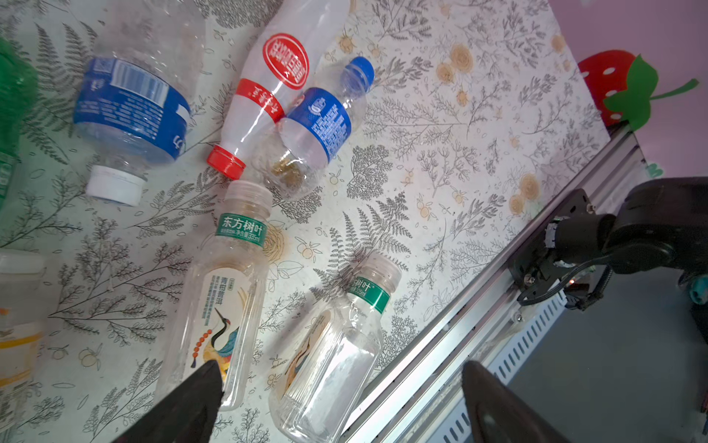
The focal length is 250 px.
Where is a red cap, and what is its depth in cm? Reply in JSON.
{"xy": [222, 160], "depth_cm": 21.7}
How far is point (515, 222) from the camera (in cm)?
36.3
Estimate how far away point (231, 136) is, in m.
0.218
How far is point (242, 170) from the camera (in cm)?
23.0
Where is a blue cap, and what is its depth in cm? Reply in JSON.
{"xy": [360, 62], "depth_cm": 25.5}
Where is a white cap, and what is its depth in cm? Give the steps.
Pixel: (114, 185)
Endpoints: (112, 200), (119, 170)
Size in the image = √((119 - 112)² + (200 - 170)²) = 31 px
Actual size ≈ 2.1 cm
Distance from the camera = focal length · actual size / size in the image = 250 · 2.1 / 31 = 16.9 cm
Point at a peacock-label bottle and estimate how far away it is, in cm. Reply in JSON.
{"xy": [215, 328], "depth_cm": 17.5}
